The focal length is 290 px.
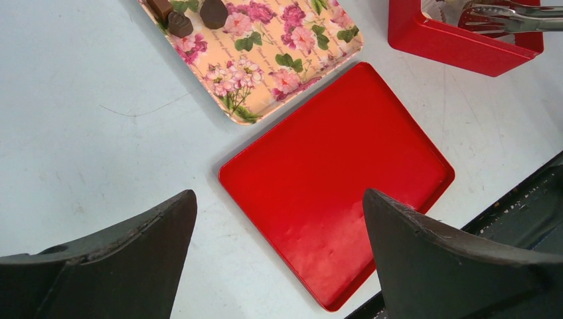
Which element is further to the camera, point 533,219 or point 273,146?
point 533,219

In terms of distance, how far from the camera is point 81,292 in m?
0.06

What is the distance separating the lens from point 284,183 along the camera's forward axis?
32.7 centimetres

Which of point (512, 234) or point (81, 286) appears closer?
point (81, 286)

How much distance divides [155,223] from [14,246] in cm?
26.0

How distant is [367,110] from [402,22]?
0.13 metres

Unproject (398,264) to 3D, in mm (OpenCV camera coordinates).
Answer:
(42, 38, 104)

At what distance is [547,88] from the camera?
467 millimetres

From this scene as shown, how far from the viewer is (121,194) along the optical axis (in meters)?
0.29

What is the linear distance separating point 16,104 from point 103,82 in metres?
0.08

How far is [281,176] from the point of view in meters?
0.33

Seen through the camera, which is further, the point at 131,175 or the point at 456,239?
the point at 131,175

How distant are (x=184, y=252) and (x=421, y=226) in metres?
0.10

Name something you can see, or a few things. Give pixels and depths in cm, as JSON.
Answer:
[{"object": "red box", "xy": [459, 50], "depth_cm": 39.0}]

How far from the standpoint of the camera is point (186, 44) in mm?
329

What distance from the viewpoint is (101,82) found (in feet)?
0.99

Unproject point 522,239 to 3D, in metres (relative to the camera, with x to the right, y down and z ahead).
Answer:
(0.334, 0.110, 0.394)

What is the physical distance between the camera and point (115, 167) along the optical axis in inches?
11.40
